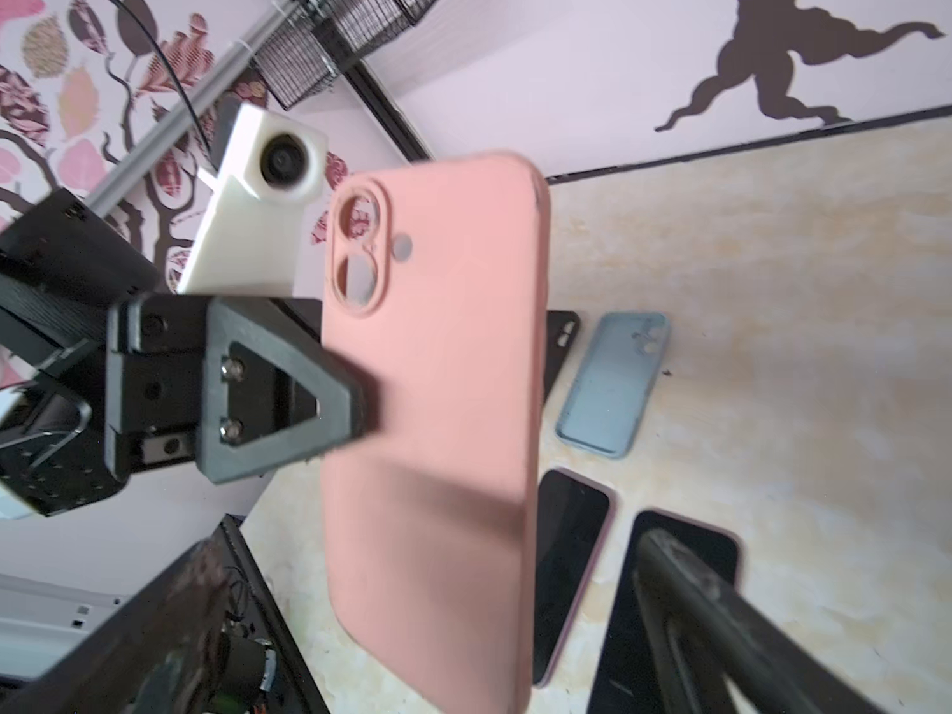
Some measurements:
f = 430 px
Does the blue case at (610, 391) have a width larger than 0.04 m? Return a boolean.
true
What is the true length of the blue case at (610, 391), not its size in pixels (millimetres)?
151 mm
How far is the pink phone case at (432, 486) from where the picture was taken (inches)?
4.8 in
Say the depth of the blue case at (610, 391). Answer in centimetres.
42.7 cm
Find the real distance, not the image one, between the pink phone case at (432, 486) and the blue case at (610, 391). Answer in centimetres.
35.6 cm
